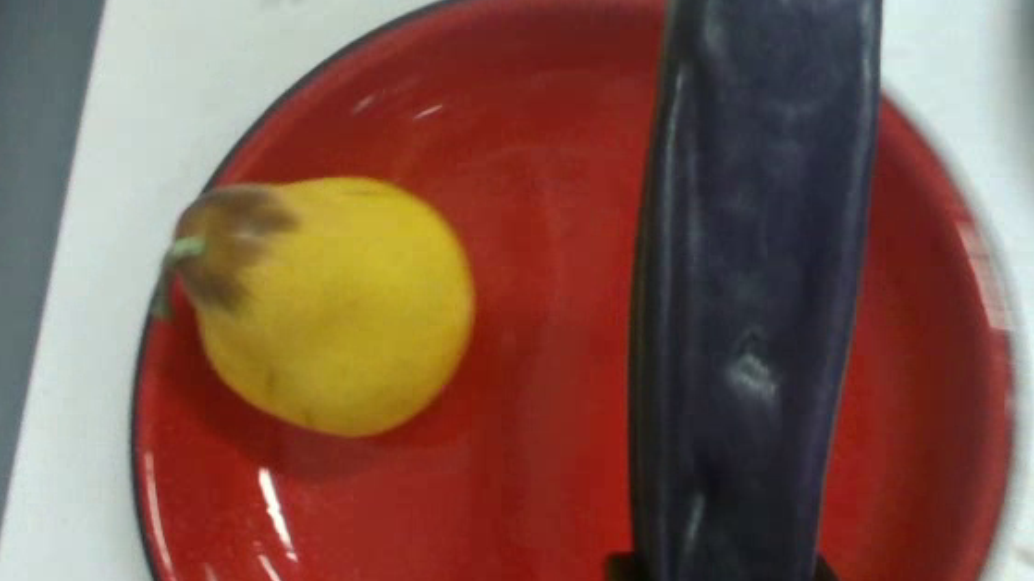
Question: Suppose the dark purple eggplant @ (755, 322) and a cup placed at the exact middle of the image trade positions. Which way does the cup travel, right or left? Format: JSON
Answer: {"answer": "right"}

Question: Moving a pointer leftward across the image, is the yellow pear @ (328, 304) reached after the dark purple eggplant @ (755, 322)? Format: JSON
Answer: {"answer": "yes"}

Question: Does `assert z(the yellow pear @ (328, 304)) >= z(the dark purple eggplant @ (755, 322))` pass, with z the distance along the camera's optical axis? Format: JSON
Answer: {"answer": "yes"}

